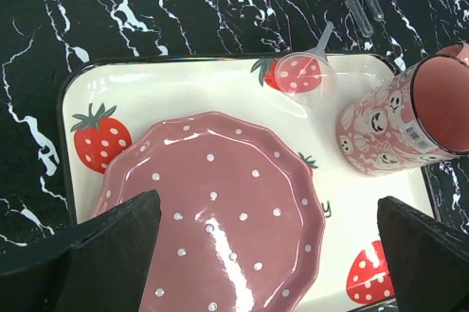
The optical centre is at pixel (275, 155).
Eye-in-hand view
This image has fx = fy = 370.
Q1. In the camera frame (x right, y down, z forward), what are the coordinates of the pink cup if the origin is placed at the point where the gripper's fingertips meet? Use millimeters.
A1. 108, -48, 137

